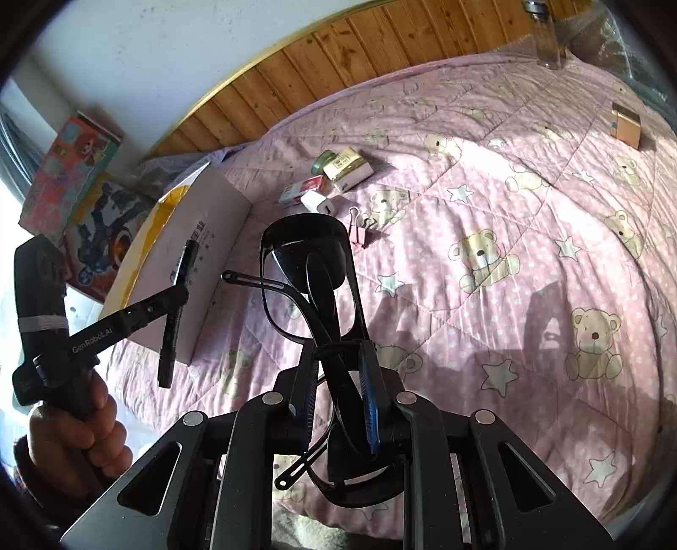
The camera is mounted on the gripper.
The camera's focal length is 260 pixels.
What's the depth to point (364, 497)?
About 8 cm from the camera.
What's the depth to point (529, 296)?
About 16 cm from the camera.
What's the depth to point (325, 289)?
About 13 cm from the camera.
